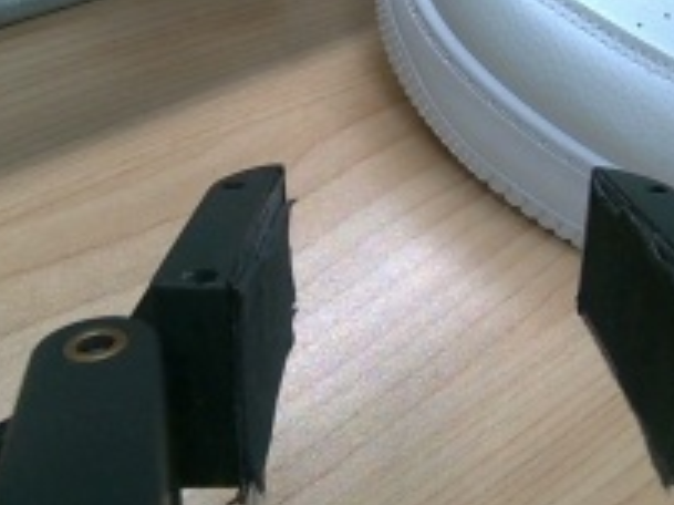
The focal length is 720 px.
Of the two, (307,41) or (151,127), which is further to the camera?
(307,41)

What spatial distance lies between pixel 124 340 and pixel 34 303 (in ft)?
0.304

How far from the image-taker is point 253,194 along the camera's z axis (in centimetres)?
10.2

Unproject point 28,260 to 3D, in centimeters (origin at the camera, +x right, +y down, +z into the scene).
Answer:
(-6.8, 0.2, 16.5)

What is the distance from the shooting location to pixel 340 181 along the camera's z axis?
189 millimetres

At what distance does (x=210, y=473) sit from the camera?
0.086m

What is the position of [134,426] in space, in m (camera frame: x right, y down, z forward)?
(-0.018, 0.015, 0.065)

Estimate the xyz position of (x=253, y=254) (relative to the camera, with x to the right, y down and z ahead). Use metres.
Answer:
(-0.010, 0.000, 0.089)

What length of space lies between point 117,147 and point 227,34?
49 mm

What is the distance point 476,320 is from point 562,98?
0.057 m

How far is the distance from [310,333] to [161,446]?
0.340 ft

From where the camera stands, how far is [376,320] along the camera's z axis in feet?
0.562

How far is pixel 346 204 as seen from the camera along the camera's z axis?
0.186 meters

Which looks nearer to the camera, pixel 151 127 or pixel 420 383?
pixel 420 383

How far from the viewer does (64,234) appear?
0.556 feet

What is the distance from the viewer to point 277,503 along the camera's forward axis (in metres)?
0.147

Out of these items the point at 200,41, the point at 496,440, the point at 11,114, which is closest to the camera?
the point at 496,440

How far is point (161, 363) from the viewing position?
0.075m

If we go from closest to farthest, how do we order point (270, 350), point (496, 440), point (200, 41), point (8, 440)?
point (8, 440) → point (270, 350) → point (496, 440) → point (200, 41)

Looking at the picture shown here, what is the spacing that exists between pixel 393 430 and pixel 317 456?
0.059ft

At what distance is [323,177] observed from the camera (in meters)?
0.189

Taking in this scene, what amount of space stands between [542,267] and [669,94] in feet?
0.176

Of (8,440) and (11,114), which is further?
(11,114)
